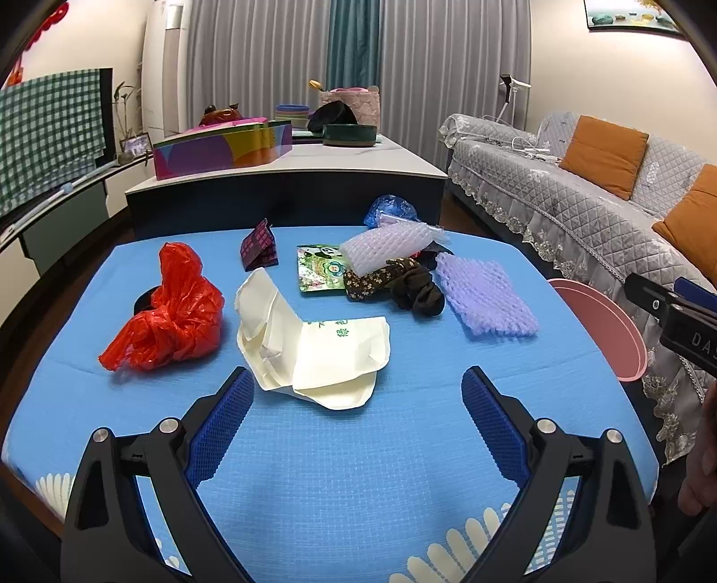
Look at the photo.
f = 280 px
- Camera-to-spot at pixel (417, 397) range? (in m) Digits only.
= 0.20
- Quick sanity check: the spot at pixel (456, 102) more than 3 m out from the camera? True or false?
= False
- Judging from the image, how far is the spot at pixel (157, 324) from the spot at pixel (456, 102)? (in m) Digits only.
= 2.42
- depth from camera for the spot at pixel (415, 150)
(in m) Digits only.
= 2.01
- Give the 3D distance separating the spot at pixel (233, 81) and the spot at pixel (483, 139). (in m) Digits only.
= 1.91
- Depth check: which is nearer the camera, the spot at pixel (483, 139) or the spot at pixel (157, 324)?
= spot at pixel (157, 324)
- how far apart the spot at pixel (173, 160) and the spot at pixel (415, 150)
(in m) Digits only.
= 2.04
